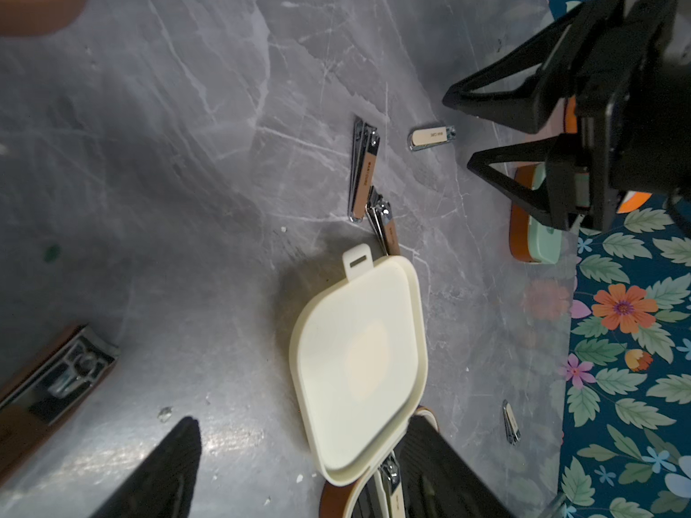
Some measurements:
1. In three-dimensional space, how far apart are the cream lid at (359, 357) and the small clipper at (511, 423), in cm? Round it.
~32 centimeters
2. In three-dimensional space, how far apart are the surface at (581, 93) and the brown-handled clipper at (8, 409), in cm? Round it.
~25 centimeters
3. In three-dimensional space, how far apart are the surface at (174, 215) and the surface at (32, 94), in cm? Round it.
~5 centimeters
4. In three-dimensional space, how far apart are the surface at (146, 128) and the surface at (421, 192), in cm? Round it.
~20 centimeters
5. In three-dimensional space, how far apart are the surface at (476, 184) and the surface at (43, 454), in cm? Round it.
~35 centimeters
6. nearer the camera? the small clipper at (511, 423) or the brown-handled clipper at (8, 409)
The brown-handled clipper
